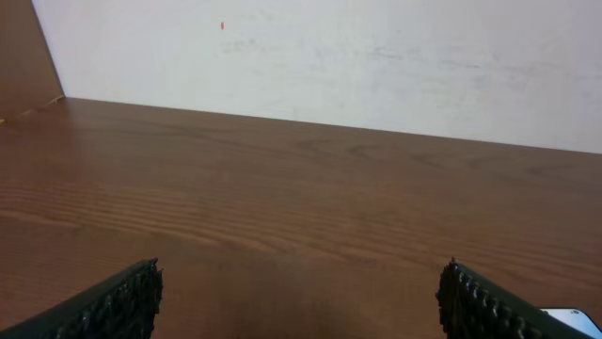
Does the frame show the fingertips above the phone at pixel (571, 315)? Yes.
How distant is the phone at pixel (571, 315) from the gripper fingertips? 31 cm.
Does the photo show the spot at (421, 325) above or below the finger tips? Below.
